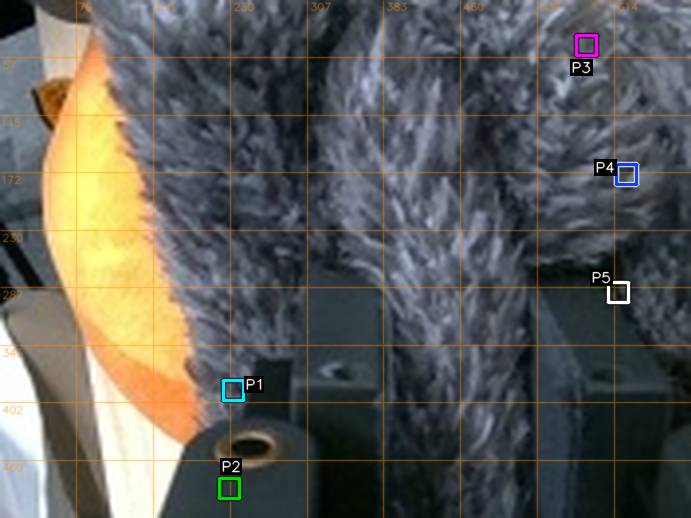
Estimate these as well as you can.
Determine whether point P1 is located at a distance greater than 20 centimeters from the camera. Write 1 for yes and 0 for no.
0

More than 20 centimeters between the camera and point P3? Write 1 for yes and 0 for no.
0

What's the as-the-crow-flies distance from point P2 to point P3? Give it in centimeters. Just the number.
5.4

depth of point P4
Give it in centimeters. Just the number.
8.3

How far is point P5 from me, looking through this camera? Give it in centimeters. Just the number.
8.9

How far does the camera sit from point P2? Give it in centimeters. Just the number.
6.4

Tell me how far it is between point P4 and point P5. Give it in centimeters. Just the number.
1.3

